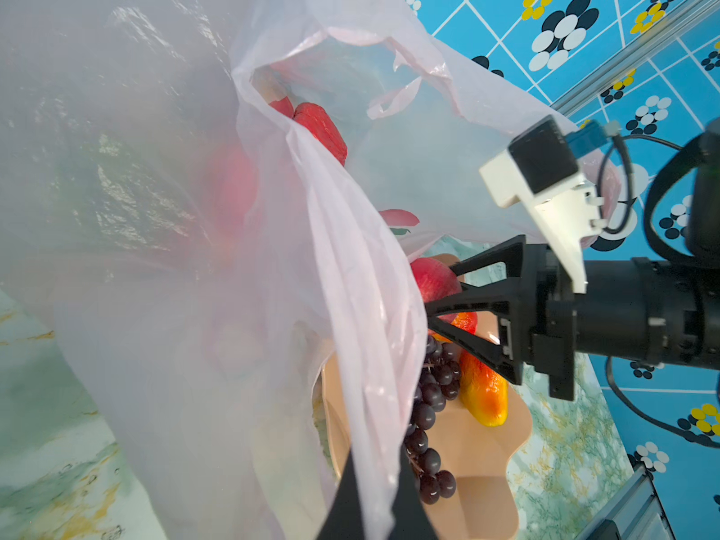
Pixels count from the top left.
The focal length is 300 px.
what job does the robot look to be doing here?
moving fruit between bag and tray
Does the red-yellow mango at (484, 393) sit beyond the 70 centimetres mark from the camera? Yes or no?
No.
distance camera the spot at (94, 403)
Round it. Spell it out.
Twenty centimetres.
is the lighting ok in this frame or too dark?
bright enough, well lit
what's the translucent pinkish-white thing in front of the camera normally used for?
carrying groceries or other items
Can you tell if the peach-coloured scalloped bowl at (475, 467) is more than 13 centimetres away from the camera? Yes or no?
Yes.
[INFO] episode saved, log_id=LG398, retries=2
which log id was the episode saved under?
LG398
